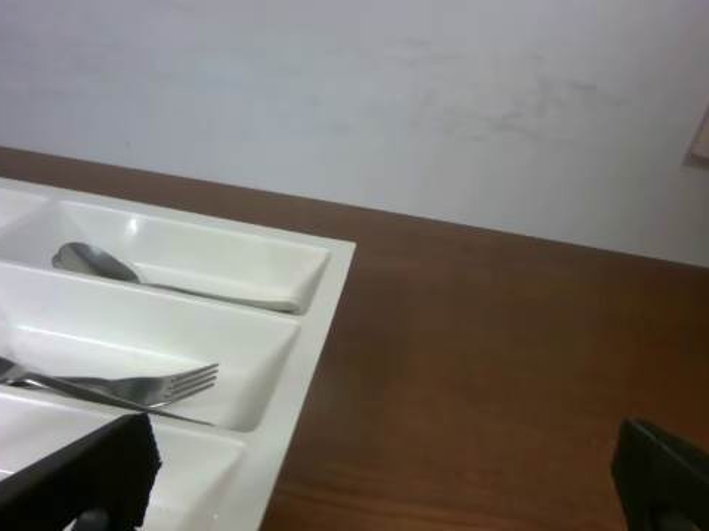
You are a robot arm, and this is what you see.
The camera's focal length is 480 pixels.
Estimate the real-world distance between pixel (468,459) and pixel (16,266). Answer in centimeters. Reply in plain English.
roughly 33.1 cm

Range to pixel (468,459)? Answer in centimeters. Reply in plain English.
Depth: 30.1 cm.

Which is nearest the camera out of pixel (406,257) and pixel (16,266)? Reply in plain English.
pixel (16,266)

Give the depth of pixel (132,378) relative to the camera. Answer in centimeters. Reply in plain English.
Roughly 31.7 cm from the viewpoint.

